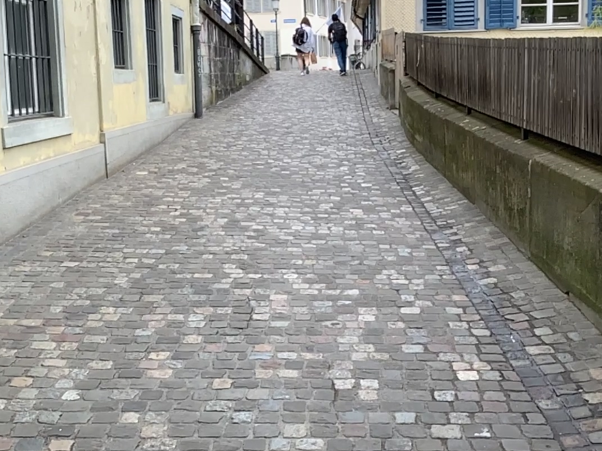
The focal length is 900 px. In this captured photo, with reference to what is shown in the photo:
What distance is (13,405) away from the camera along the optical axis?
3431 millimetres

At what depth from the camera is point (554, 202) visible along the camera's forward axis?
483cm

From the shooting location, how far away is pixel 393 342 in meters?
4.12

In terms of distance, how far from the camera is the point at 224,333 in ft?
13.9

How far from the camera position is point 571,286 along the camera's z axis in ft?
14.9

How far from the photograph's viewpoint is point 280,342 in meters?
4.12

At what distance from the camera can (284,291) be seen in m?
4.88

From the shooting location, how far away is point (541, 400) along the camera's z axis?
344cm
